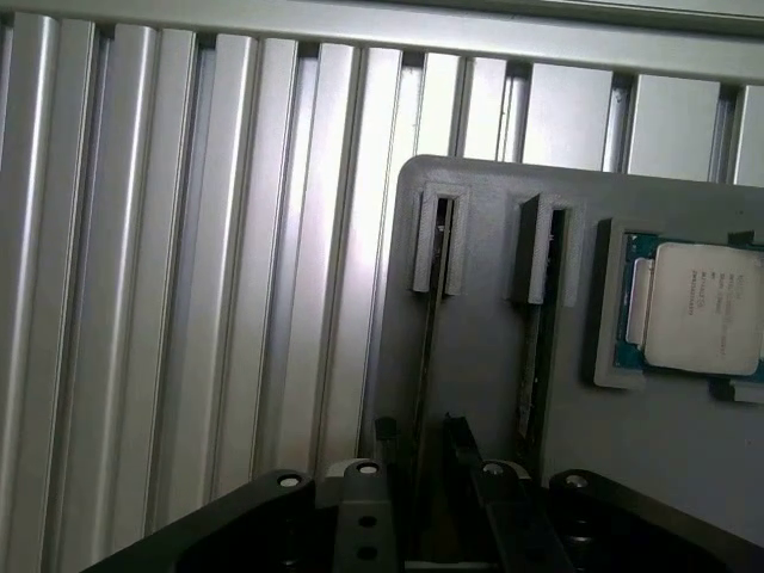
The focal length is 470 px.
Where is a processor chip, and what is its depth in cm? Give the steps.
Position in the image: (704, 305)
Endpoints: (696, 372), (713, 245)
Size in pixels = sqrt((713 - 696)^2 + (372 - 245)^2) = 128 px
Real size: about 4.2 cm
Distance = focal length * real size / size in pixels = 470 * 4.2 / 128 = 15.4 cm
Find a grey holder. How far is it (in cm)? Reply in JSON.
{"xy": [476, 358], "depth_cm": 16.9}
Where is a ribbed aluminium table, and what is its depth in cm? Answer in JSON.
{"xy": [179, 300], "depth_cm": 18.4}
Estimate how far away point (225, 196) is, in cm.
18.1
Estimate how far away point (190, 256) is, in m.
0.184
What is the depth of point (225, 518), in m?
0.084
